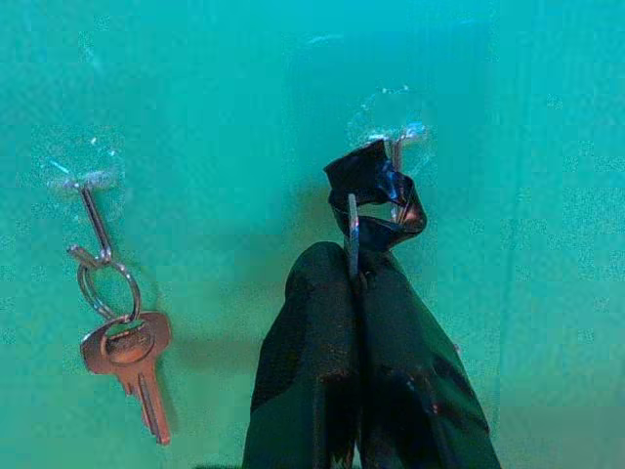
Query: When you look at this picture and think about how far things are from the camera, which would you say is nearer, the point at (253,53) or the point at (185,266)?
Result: the point at (253,53)
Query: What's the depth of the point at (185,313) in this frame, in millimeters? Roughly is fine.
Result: 133mm
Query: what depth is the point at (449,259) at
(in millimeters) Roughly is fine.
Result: 127mm
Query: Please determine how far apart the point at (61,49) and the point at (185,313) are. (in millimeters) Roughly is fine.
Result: 84mm
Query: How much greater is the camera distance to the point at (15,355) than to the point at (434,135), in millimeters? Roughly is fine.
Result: 26mm
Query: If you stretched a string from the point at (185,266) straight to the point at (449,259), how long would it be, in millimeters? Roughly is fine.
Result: 85mm
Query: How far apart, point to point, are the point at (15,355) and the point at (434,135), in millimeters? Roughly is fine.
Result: 158mm
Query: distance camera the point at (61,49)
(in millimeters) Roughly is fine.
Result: 105mm
